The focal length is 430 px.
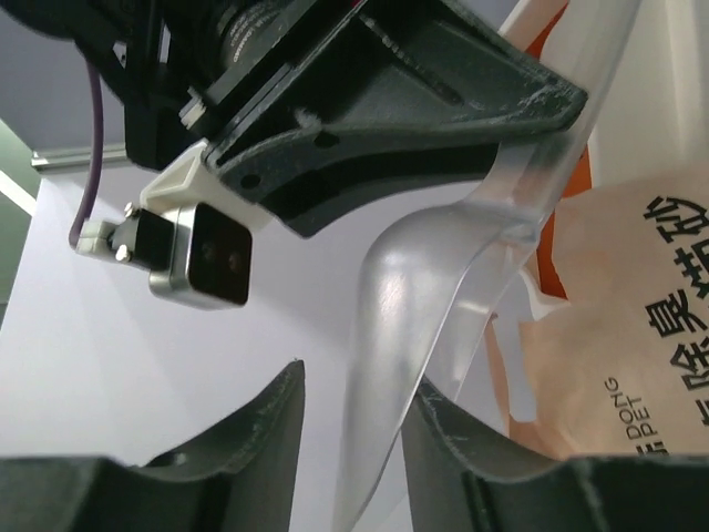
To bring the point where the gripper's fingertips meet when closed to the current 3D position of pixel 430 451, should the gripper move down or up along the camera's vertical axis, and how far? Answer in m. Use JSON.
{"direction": "down", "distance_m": 0.023}

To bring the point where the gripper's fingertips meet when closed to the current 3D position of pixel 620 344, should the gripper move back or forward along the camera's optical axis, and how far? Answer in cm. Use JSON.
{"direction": "forward", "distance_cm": 9.0}

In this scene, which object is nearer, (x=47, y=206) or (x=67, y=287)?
(x=67, y=287)

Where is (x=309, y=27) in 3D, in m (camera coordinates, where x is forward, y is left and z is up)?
(0.140, 0.016, 0.079)

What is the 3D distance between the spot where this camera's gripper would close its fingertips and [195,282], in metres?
0.06

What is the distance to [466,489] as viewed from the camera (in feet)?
0.22

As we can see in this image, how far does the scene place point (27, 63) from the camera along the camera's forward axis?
1.890 ft

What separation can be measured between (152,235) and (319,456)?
19.88 inches

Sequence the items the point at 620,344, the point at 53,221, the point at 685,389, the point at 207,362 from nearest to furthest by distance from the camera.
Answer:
1. the point at 685,389
2. the point at 620,344
3. the point at 207,362
4. the point at 53,221

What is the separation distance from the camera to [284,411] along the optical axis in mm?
106

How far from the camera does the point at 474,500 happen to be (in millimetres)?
63

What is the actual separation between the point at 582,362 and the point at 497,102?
17.6 centimetres

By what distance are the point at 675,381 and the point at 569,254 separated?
8.7 centimetres

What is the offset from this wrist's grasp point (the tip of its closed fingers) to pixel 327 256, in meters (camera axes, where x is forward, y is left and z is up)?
(0.559, 0.049, 0.039)

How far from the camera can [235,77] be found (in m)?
0.14

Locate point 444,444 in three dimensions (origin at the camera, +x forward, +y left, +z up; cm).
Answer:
(8.4, -1.7, -3.4)

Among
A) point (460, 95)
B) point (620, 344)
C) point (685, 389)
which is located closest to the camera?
point (460, 95)

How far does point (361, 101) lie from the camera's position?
14.7 cm

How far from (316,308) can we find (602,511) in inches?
25.46

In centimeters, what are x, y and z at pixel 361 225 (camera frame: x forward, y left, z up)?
(72.9, -0.6, 7.4)

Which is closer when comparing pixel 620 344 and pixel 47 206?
pixel 620 344

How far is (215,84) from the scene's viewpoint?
15.0 centimetres

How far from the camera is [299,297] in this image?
2.236 feet

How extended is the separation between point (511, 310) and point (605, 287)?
43.3 centimetres

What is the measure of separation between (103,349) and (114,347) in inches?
0.61

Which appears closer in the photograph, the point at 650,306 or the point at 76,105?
the point at 650,306

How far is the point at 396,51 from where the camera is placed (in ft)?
0.46
